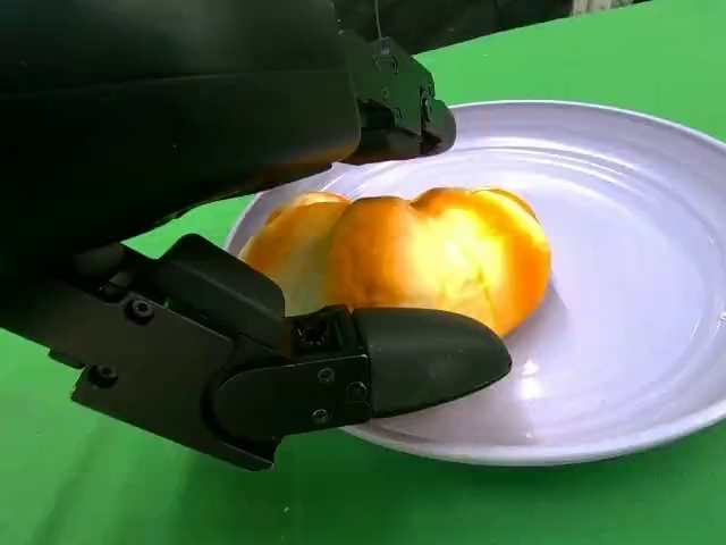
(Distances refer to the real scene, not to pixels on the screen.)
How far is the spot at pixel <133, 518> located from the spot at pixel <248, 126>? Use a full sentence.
Taking depth into account, the spot at pixel <133, 518> and the spot at pixel <248, 126> are 4.6 inches apart.
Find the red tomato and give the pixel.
I don't see the red tomato anywhere in the frame.
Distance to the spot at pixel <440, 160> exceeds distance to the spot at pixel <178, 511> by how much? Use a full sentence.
Along the optical axis, the spot at pixel <440, 160> lies beyond the spot at pixel <178, 511> by 4.4 inches.
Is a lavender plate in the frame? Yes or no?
yes
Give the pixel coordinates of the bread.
<410, 257>
